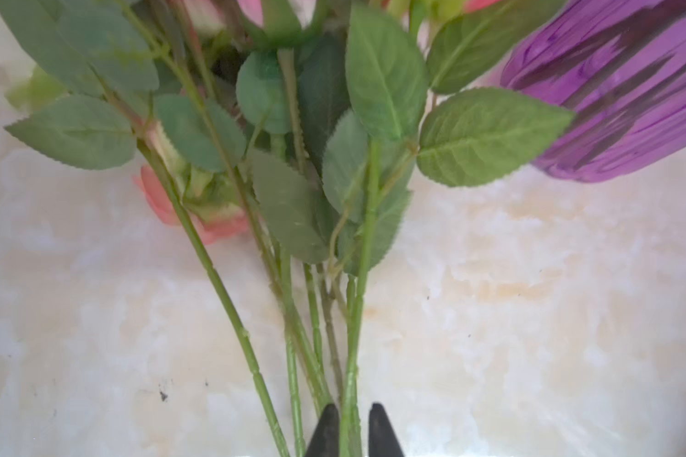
In a top-to-bottom list of what's in the photo, would the purple vase seen at (x=666, y=53) be placed ahead of the pink bloom seen at (x=227, y=226)?

yes

If the items were listed from top to bottom as they appear in the image, would the pink bloom seen at (x=227, y=226) come before the purple vase seen at (x=666, y=53)?

no

Sweeping the pink bloom seen at (x=227, y=226) closer to the purple vase seen at (x=666, y=53): fingers go on which side of the pink bloom seen at (x=227, y=226), right or left, in the camera view?

left

In a left-right flipped copy of this image, is the green stem seen at (x=154, y=159) to the right or left of the gripper?

right

If the column index for the purple vase seen at (x=666, y=53) were accidentally copied from the pink bloom seen at (x=227, y=226), would it be too small or too large, with columns numbered left to right?

too small

